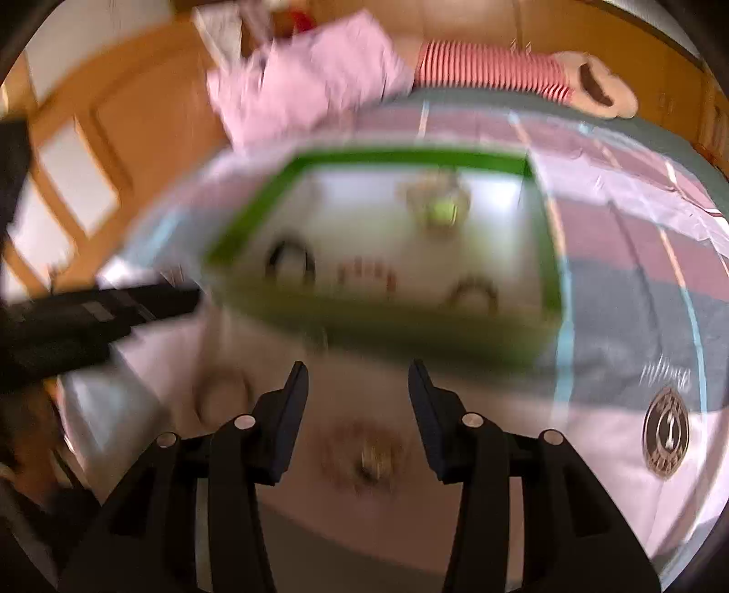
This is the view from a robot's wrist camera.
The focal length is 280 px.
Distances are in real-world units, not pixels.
Measured point to point, point 187,103 and point 432,378 are 0.786 meters apart.
Point 577,366 appears at a camera distance of 0.164 meters.
The distance between the camera and point 286,201 comes out to 0.318 meters.
The camera sees point 448,313 at a depth of 0.148 meters.
Seen from the camera, point 187,103 lies further off than point 222,361 by about 0.243 meters.
Checking point 507,332 against point 432,378, the farther from the camera turns out to be point 432,378.
